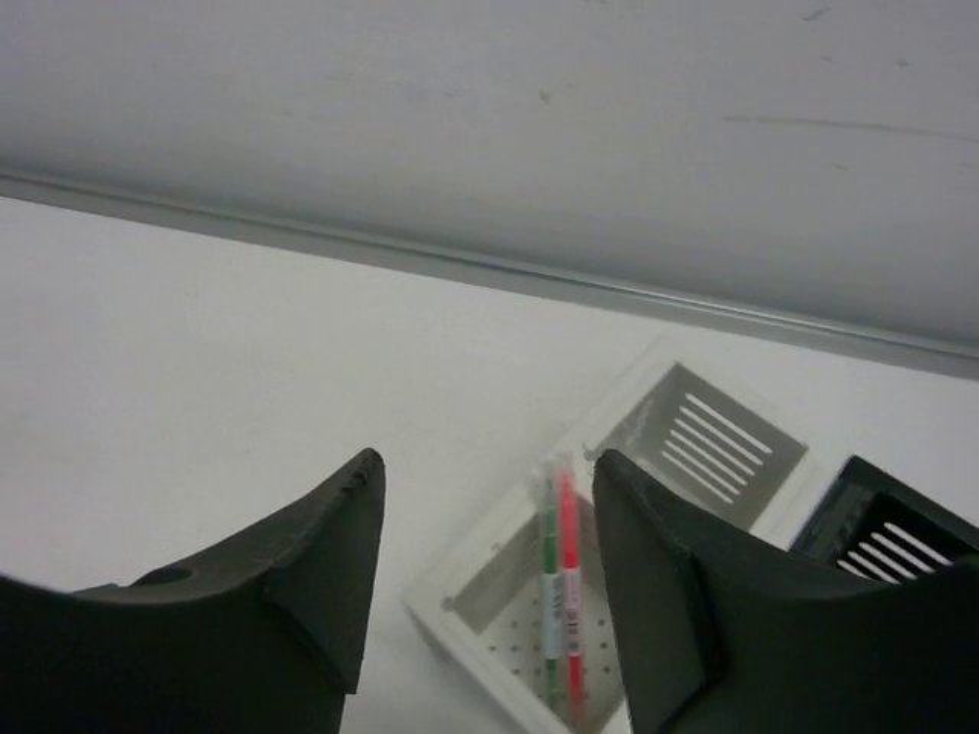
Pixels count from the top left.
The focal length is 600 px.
sideways move needed to align with the slim green pen? Round it. Answer in a sentence.
For the fingers to line up with the slim green pen, the hand should shift 3 cm right.
Are my fingertips within 10 cm of the white organiser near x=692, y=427?
nope
So how far away from us is the slim green pen in this picture? Round it. Answer in a sentence.
From where the picture was taken, the slim green pen is about 27 cm away.
